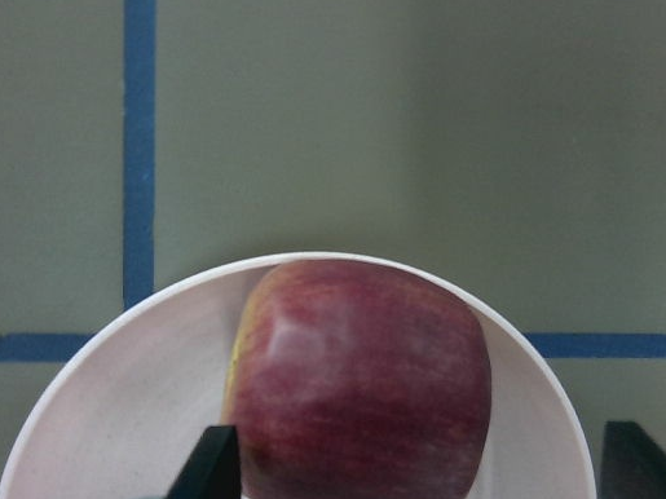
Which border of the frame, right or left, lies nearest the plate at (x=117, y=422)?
left
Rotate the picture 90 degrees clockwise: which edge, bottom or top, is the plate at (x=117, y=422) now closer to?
top
